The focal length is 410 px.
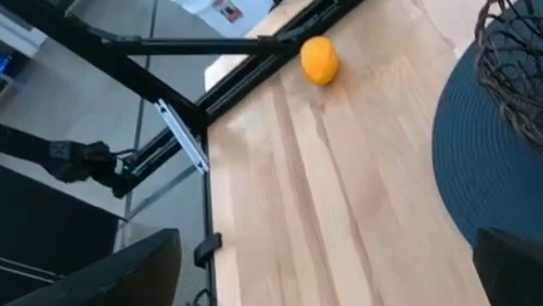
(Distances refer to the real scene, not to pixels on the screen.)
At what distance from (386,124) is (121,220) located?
2.530m

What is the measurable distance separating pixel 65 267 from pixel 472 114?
2.354 meters

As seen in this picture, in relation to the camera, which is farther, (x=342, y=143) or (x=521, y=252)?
(x=342, y=143)

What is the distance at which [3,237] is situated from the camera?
6.711 feet

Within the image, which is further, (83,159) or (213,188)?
(83,159)

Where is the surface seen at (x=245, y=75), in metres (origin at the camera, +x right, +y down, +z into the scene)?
(-0.048, -0.142, 0.763)

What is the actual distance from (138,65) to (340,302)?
499 mm

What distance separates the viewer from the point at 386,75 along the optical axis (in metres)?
0.537

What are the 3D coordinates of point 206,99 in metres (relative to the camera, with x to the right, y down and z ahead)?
(-0.126, -0.103, 0.804)

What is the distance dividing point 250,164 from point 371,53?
248mm

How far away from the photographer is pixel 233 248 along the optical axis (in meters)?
0.579

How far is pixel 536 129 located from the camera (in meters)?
0.266

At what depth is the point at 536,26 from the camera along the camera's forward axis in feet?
1.197

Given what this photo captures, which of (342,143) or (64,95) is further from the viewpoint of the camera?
(64,95)

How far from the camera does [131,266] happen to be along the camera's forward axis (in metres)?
0.080

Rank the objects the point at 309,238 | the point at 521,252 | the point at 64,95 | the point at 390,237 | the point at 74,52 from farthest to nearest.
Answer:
the point at 64,95 > the point at 74,52 > the point at 309,238 > the point at 390,237 > the point at 521,252

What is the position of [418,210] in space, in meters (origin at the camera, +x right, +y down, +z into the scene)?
(0.153, 0.060, 0.414)

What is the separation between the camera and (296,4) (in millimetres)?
766

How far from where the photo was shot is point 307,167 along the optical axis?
0.554 m

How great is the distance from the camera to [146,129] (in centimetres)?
293.3

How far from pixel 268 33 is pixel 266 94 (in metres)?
0.148

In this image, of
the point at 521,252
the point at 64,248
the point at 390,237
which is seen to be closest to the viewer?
the point at 521,252

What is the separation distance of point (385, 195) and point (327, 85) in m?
0.223
